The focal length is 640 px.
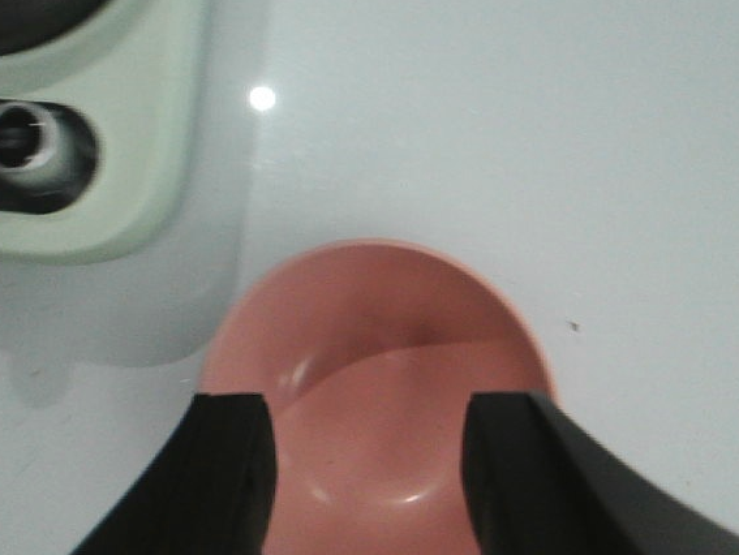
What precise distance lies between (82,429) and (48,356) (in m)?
0.040

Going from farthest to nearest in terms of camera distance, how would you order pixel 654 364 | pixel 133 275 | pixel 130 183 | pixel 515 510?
pixel 133 275, pixel 654 364, pixel 130 183, pixel 515 510

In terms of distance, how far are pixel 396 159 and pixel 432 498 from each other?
162 mm

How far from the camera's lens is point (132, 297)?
31.7 centimetres

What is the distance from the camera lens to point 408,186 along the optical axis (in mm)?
322

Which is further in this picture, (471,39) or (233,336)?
(471,39)

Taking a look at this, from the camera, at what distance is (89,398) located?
1.006 ft

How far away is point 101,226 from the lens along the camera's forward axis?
10.42 inches

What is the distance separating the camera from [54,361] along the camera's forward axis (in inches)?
12.27

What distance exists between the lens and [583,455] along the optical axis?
89 millimetres

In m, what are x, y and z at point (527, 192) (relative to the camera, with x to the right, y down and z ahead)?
(0.078, -0.042, 0.320)

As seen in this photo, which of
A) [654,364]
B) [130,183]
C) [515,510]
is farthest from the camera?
[654,364]

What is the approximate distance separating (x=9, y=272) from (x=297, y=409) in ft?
0.546

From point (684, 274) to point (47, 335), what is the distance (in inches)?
12.10

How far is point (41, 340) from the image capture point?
0.315m

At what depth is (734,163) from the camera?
31.8 cm

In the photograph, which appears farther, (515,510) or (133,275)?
(133,275)

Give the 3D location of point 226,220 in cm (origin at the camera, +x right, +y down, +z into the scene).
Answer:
(-7.2, -2.9, 32.2)

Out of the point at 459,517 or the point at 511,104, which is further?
the point at 511,104

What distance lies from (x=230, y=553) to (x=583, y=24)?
0.338 metres

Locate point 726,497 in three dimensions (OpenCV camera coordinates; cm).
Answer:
(15.3, 9.4, 28.3)

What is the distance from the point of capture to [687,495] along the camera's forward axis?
28.4 centimetres

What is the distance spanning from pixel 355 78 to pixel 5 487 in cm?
26.3
